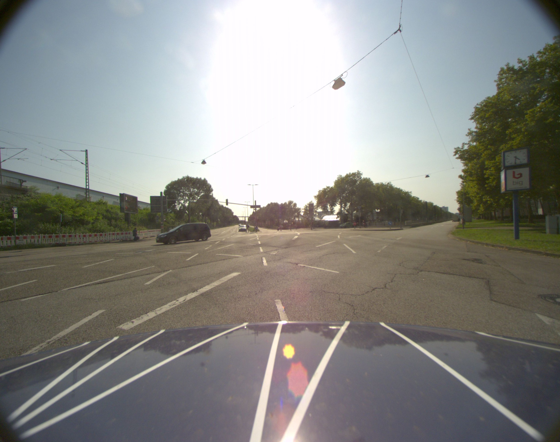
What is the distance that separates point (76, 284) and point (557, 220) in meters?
28.7

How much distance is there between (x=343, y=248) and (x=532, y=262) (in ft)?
22.4

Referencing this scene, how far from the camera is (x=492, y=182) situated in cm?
1853

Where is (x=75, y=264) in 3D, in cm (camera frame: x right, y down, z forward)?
(-890, 178, 851)

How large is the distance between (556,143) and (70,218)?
46.5m

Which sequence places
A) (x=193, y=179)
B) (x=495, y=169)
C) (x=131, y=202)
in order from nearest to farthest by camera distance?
(x=495, y=169), (x=131, y=202), (x=193, y=179)

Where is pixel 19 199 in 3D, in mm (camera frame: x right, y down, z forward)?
(-28518, -2559, 21401)

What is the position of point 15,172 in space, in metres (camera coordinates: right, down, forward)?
(-60.69, -11.60, 44.87)

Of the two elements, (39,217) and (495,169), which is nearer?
(495,169)

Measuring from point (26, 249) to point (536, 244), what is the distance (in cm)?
3505

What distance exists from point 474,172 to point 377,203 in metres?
54.2

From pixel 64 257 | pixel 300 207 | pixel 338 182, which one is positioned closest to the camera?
pixel 64 257

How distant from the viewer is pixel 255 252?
993cm

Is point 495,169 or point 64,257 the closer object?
point 64,257

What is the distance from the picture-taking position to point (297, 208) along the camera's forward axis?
6923 cm

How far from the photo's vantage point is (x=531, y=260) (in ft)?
25.4

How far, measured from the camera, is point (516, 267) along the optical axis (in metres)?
6.53

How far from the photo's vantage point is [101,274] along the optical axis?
6565 millimetres

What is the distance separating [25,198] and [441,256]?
125 ft

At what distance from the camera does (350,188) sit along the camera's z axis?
61.1m

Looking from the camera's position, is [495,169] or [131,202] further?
[131,202]

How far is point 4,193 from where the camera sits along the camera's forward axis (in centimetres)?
2043

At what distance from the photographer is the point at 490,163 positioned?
18.1 m
